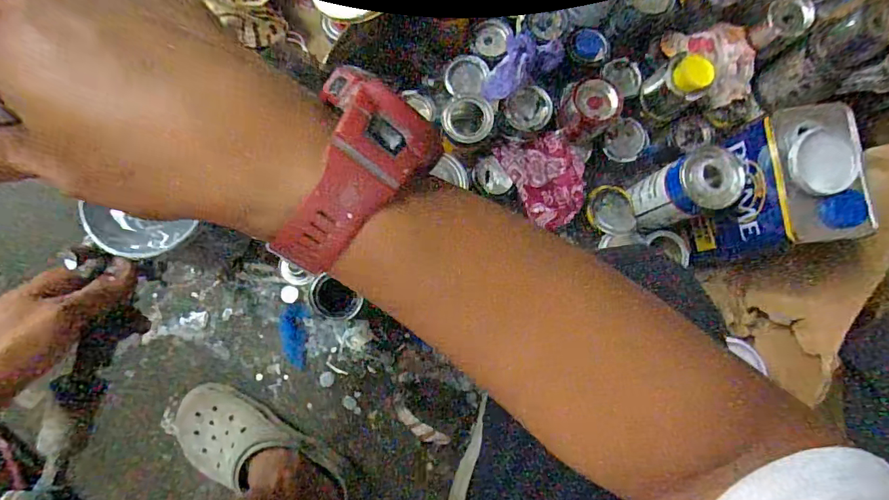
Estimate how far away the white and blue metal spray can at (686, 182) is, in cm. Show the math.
Opposite edges: (630, 202), (745, 167)
True size ≈ 17.1 cm
Apparent size = √((745 − 630)² + (202 − 167)²) = 120 px
Focal length ≈ 450 px
Depth = focal length × true size / apparent size = 450 × 17.1 / 120 = 64.1 cm
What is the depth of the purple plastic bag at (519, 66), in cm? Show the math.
Opposite edges: (483, 91), (561, 43)
True size ≈ 14.2 cm
Apparent size = √((561 − 483)² + (91 − 43)²) = 92 px
Depth = focal length × true size / apparent size = 450 × 14.2 / 92 = 69.5 cm
